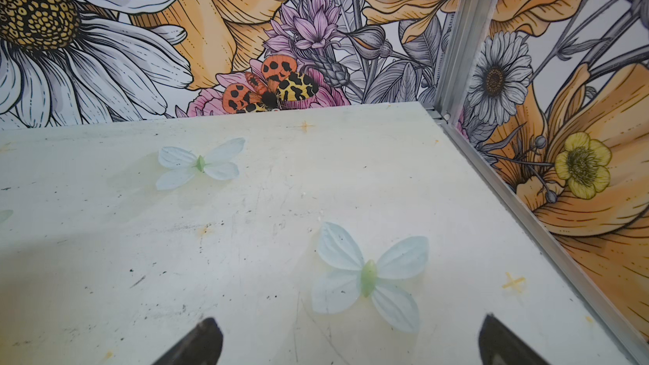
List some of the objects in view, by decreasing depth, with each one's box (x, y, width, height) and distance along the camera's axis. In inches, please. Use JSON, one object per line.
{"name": "pale blue butterfly", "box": [156, 138, 89, 52], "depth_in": 12.8}
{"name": "pale blue butterfly", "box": [312, 223, 117, 110], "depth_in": 8.8}

